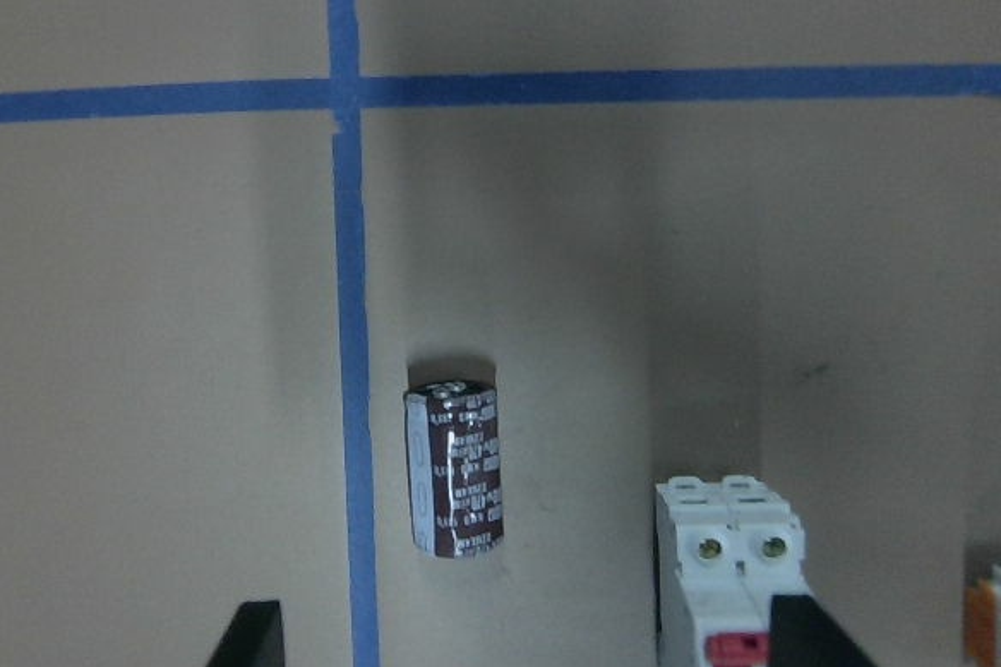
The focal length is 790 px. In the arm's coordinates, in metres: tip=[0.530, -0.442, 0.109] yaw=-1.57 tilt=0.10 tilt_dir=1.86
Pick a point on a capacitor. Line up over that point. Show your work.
Capacitor: pixel (455, 474)
Going straight down, the gripper lands at: (524, 455)
Offset right in the image ≈ -0.021 m
Offset up in the image ≈ 0.003 m
Image right, in the arm's axes = (cos(yaw), sin(yaw)) = (cos(-1.57), sin(-1.57)) = (0.001, -1.000)
Image up, in the arm's axes = (-sin(yaw), cos(yaw)) = (1.000, 0.001)
Move = offset right · image right + offset up · image up = -0.021 · (0.001, -1.000) + 0.003 · (1.000, 0.001) = (0.003, 0.021) m
Goal = tip + move = (0.530, -0.442) + (0.003, 0.021) = (0.533, -0.421) m
Distance to move = √(0.003² + 0.021²) = 0.021 m
Lined up before the move (within 0.02 m)? 0.021 ≥ 0.02, so no
